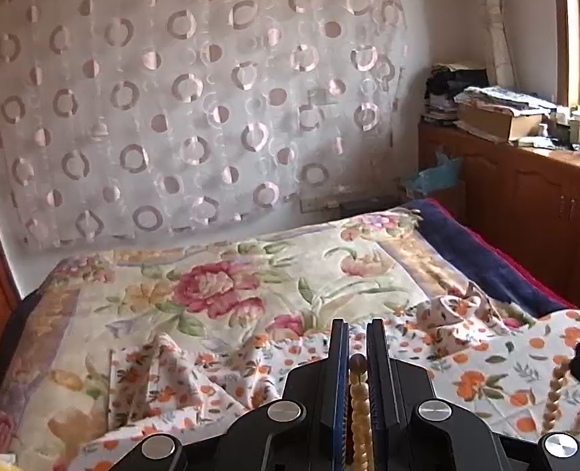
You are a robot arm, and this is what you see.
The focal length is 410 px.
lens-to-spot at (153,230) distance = 2.09 m
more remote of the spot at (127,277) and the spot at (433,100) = the spot at (433,100)
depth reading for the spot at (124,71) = 1.77 m
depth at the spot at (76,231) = 1.97 m
